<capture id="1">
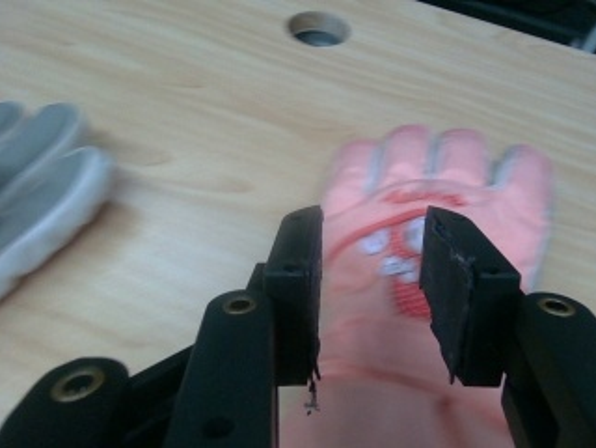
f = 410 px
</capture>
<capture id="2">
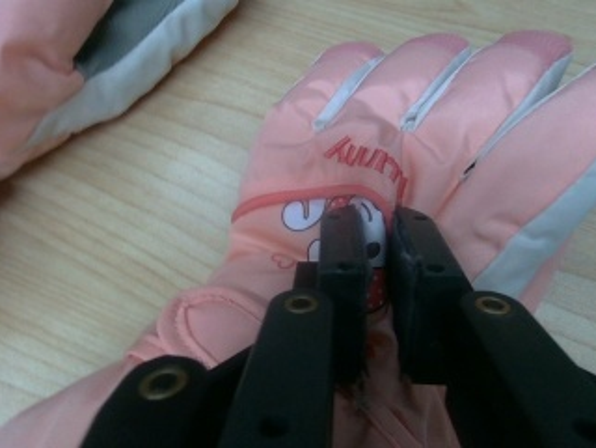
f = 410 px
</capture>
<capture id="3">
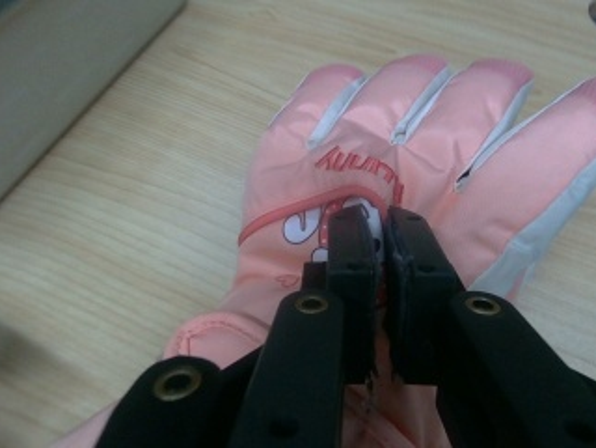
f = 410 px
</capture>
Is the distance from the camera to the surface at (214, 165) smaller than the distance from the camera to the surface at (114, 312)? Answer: no
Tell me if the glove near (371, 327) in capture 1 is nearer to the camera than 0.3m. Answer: yes
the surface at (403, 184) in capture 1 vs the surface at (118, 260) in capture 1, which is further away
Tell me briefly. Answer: The surface at (118, 260) in capture 1.
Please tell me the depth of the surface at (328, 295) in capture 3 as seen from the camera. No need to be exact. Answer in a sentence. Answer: The camera is 0.08m from the surface at (328, 295) in capture 3.
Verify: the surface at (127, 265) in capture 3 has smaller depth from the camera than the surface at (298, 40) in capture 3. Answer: yes
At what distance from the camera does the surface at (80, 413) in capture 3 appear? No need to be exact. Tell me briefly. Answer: Depth: 0.18m.
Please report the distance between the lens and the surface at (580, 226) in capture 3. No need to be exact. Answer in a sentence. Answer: It's about 0.20m away.
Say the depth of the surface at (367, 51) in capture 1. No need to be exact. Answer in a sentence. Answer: The depth is 0.30m.
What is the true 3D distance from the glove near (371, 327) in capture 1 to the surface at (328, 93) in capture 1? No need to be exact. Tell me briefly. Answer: Close to 0.18m.
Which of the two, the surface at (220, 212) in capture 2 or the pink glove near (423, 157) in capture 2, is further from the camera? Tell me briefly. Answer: The surface at (220, 212) in capture 2.
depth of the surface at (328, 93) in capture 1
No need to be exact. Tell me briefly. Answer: 0.27m.
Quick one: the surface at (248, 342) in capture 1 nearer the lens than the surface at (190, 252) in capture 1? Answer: yes
